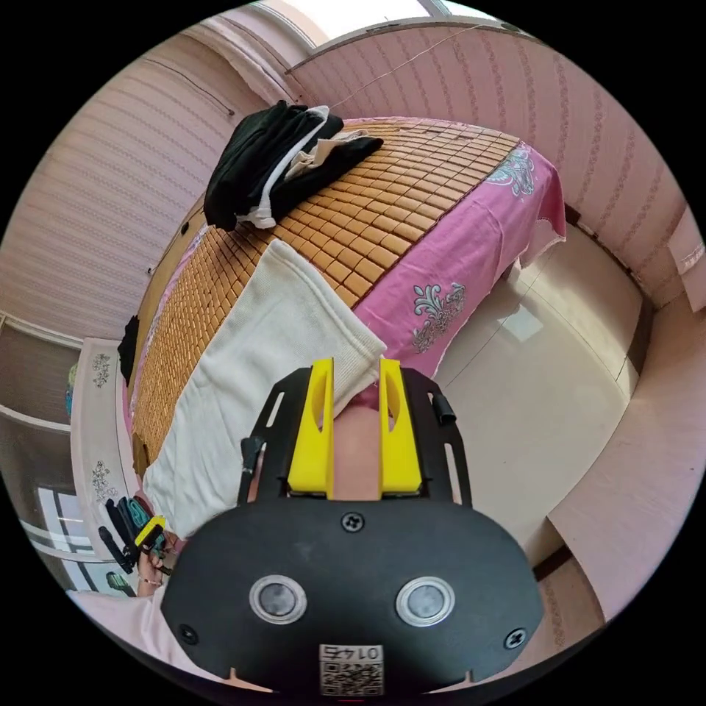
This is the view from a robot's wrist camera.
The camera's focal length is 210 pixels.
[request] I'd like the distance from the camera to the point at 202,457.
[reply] 28.8 cm
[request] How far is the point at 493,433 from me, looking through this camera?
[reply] 49.4 cm
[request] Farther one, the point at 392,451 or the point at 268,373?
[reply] the point at 268,373
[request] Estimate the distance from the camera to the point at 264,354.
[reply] 25.8 cm
